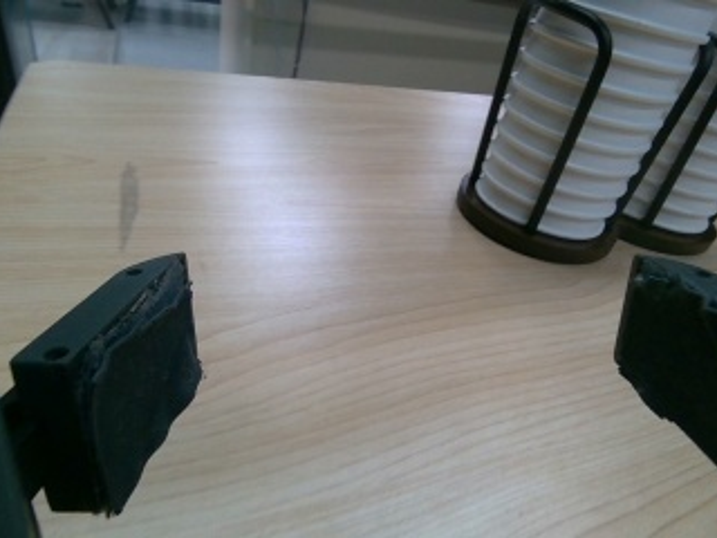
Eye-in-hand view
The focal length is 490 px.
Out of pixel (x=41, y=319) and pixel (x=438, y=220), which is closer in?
pixel (x=41, y=319)
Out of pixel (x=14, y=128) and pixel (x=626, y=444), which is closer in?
pixel (x=626, y=444)
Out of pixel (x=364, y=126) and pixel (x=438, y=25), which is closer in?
pixel (x=364, y=126)
